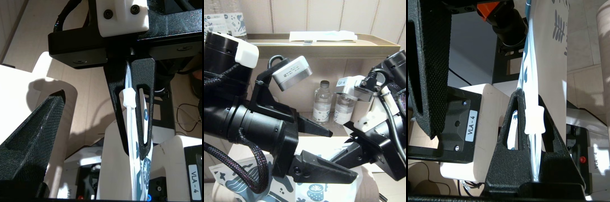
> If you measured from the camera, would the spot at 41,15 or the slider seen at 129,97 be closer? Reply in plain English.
The slider seen at 129,97 is closer to the camera.
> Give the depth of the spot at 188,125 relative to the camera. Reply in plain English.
Roughly 143.8 centimetres from the viewpoint.
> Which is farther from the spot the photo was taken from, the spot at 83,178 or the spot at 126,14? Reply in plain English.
The spot at 83,178 is more distant.
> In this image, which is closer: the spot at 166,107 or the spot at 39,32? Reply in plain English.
The spot at 166,107 sits closer.
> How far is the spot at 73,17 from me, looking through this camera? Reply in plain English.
Its depth is about 163.0 centimetres.
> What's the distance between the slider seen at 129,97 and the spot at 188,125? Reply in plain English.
150.2 centimetres
